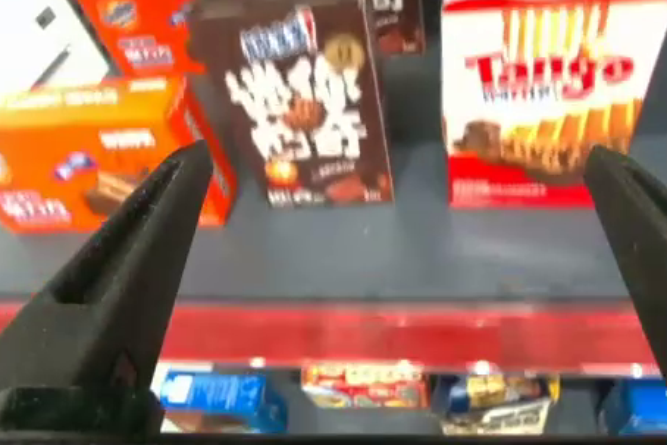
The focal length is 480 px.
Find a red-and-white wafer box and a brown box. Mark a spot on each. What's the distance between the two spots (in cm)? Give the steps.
Red-and-white wafer box: pixel (554, 27), depth ≈ 21.3 cm
Brown box: pixel (279, 21), depth ≈ 23.5 cm
Offset in the image plane ≈ 12.7 cm
Depth offset = 23.5 − 21.3 = 2.2 cm
Distance = √(offset in the image plane² + depth offset²) = √(12.7² + 2.2²) = 12.9 cm
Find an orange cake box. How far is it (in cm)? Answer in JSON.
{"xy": [52, 150], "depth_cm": 27.6}
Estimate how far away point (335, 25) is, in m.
0.234
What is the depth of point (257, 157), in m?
0.293
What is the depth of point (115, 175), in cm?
28.9
